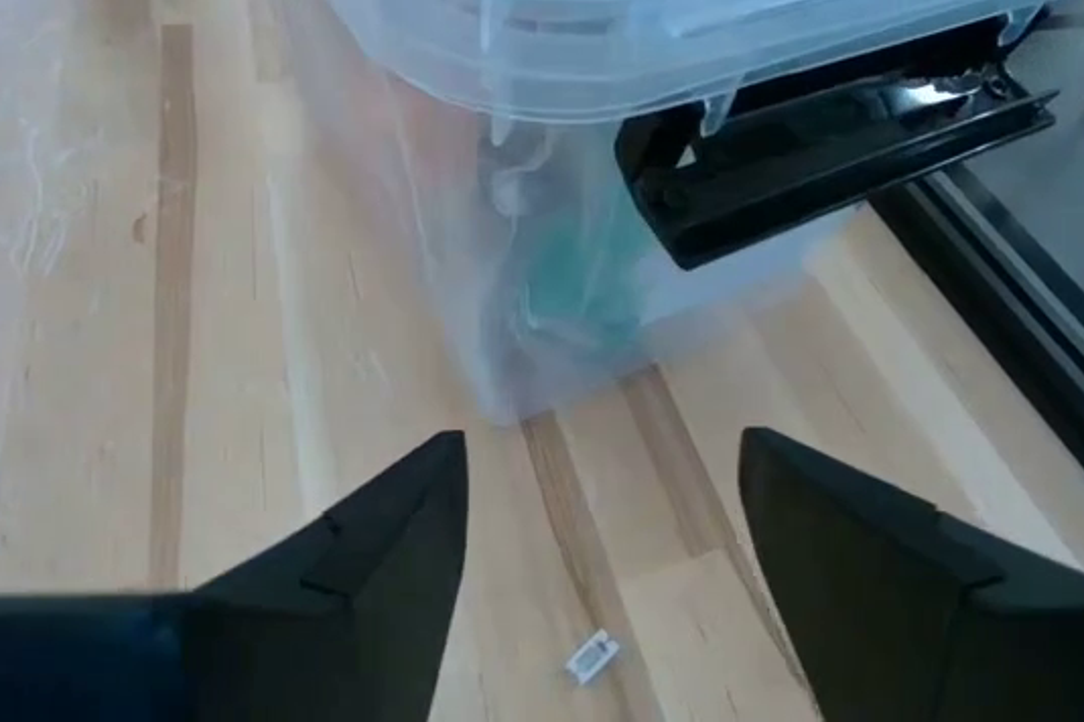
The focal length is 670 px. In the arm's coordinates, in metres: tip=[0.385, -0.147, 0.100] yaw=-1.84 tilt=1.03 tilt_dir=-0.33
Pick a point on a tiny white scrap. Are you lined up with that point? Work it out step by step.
Tiny white scrap: pixel (589, 656)
Going straight down, the gripper lands at: (542, 646)
Offset right in the image ≈ 0.013 m
Offset up in the image ≈ -0.003 m
Image right, in the arm's axes = (cos(yaw), sin(yaw)) = (cos(-1.84), sin(-1.84)) = (-0.266, -0.964)
Image up, in the arm's axes = (-sin(yaw), cos(yaw)) = (0.964, -0.266)
Move = offset right * image right + offset up * image up = 0.013 * (-0.266, -0.964) + (-0.003) * (0.964, -0.266) = (-0.006, -0.012) m
Target = tip + move = (0.385, -0.147) + (-0.006, -0.012) = (0.379, -0.159) m
Distance to move = sqrt((-0.006)^2 + (-0.012)^2) = 0.013 m
Lined up (within 0.02 m)? 0.013 < 0.02, so yes
